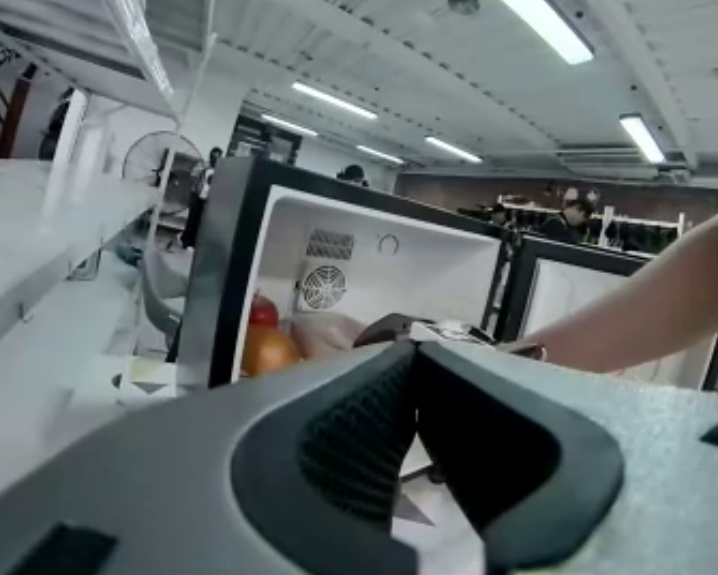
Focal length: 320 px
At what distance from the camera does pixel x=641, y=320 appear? 25 cm
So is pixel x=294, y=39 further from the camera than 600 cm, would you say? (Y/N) N
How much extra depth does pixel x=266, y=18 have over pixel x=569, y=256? 212 cm
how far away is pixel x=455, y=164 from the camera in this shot 463 cm
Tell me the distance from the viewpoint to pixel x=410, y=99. 373 cm
